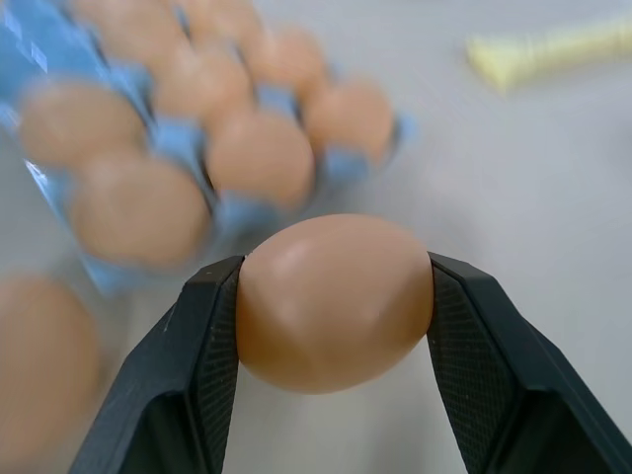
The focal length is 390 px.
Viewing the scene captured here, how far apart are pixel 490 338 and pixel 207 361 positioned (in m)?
0.05

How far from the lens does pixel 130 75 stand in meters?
0.16

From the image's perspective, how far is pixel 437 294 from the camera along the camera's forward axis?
86 mm

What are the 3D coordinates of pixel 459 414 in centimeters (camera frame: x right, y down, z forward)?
(2.9, 3.5, 7.5)

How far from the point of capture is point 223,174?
5.04 inches

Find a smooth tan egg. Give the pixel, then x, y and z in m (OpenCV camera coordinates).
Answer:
(334, 301), at (0.005, 0.013, 0.080)

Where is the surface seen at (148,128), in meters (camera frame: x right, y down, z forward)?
(-0.063, -0.042, 0.151)

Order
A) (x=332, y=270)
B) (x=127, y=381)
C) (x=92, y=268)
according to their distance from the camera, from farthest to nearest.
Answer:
(x=92, y=268), (x=332, y=270), (x=127, y=381)

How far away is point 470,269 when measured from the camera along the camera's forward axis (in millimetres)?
84

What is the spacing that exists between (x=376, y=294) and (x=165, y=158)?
0.09 m

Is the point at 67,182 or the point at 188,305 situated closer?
the point at 188,305

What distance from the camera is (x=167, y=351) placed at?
6.3cm

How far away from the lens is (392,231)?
0.10 metres

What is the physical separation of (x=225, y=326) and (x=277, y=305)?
0.01 metres

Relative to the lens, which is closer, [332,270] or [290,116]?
[332,270]

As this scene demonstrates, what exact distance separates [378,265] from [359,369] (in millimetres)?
23

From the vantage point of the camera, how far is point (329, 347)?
7.8cm

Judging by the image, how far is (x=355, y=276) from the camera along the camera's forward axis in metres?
0.08
